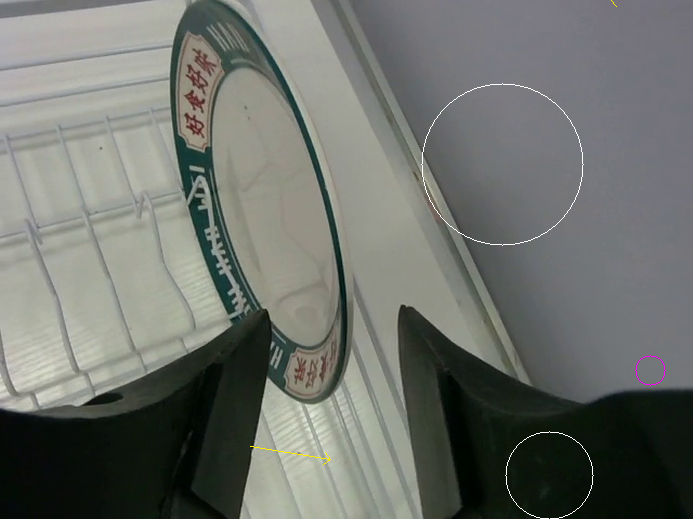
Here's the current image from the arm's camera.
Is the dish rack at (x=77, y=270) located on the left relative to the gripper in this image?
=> Yes.
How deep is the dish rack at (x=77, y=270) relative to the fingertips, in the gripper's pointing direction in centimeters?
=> 10.1 cm.
